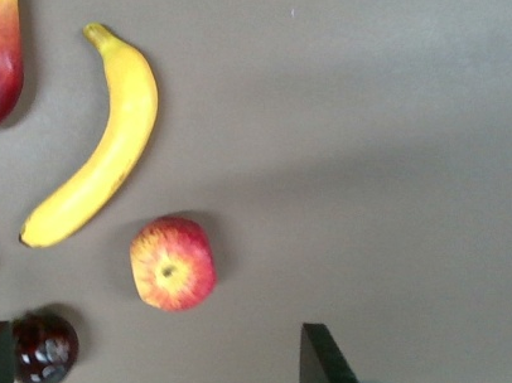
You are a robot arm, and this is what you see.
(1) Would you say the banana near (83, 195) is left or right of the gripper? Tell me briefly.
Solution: Measured against the claw, the banana near (83, 195) lies left.
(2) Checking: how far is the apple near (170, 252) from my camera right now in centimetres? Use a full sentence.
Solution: The camera sees the apple near (170, 252) at a depth of 36.7 cm.
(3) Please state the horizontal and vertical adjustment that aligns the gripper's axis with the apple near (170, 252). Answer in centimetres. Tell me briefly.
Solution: Shift 0.2 cm left and 2.2 cm down.
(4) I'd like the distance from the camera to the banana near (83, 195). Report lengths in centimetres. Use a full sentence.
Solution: From where the picture was taken, the banana near (83, 195) is about 38.5 cm away.
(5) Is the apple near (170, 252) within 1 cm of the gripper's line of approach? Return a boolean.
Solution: False
